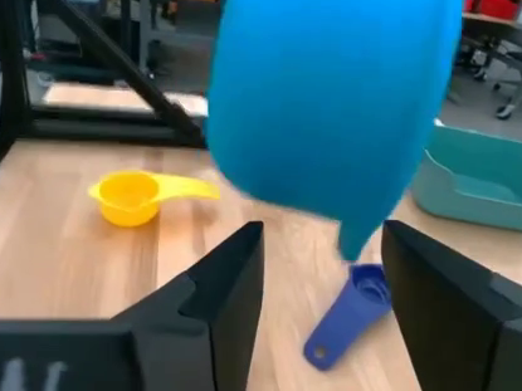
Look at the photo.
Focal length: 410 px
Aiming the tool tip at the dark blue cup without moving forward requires 0.046m to the right and 0.189m down.
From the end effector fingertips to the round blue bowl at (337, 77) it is 0.044m.
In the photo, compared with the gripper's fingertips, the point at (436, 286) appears lower.
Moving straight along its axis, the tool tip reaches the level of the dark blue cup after 0.190m.
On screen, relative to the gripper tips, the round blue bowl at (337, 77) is higher.
